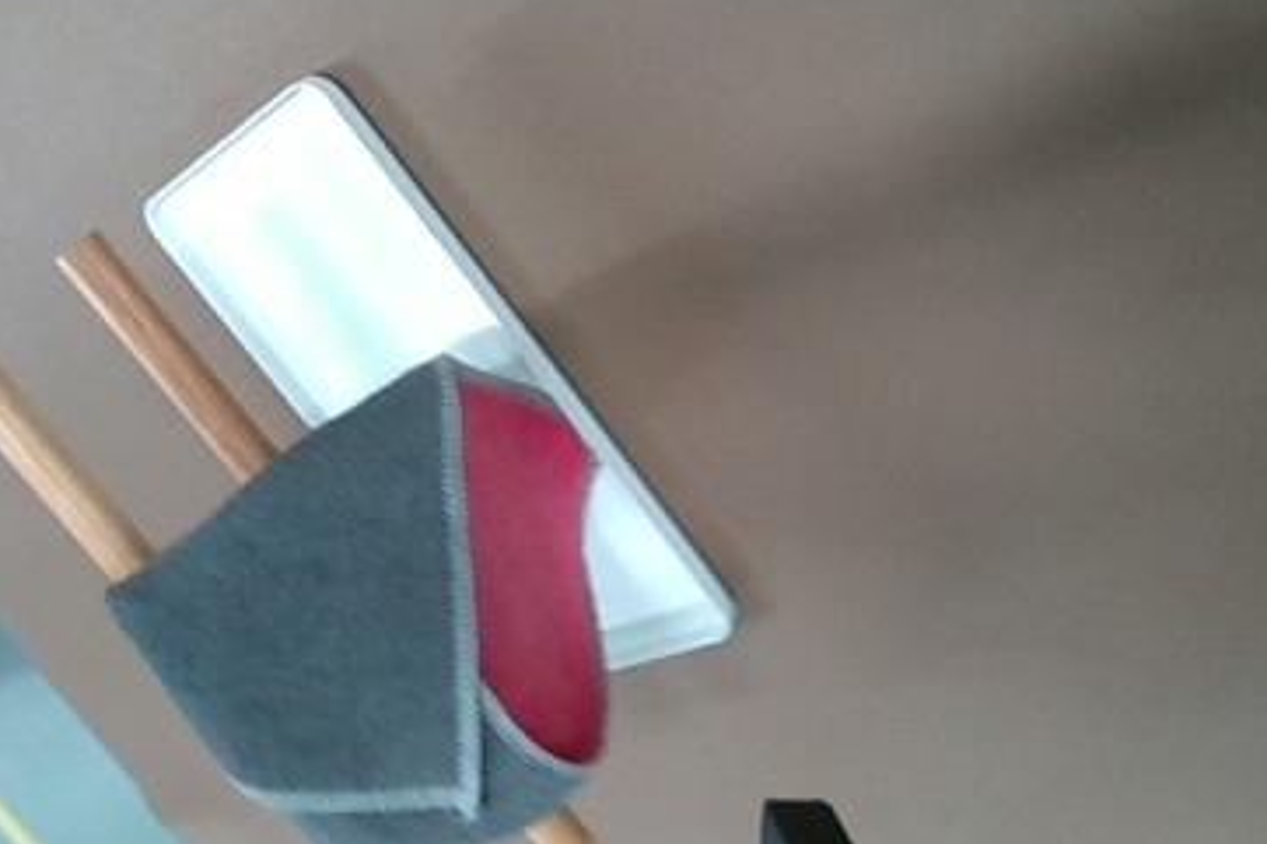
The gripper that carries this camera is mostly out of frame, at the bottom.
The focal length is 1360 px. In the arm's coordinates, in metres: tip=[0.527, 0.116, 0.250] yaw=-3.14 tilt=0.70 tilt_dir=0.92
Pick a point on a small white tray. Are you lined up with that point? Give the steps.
Small white tray: pixel (369, 306)
Spot straight below the gripper: (854, 35)
Offset right in the image ~ -0.148 m
Offset up in the image ~ -0.128 m
Image right, in the arm's axes = (cos(yaw), sin(yaw)) = (cos(-3.14), sin(-3.14)) = (-1.000, -0.002)
Image up, in the arm's axes = (-sin(yaw), cos(yaw)) = (0.002, -1.000)
Move = offset right * image right + offset up * image up = -0.148 * (-1.000, -0.002) + (-0.128) * (0.002, -1.000) = (0.148, 0.128) m
Target = tip + move = (0.527, 0.116) + (0.148, 0.128) = (0.675, 0.244) m
Distance to move = sqrt(0.148**2 + 0.128**2) = 0.196 m
Lined up (within 0.02 m)? 0.196 >= 0.02, so no
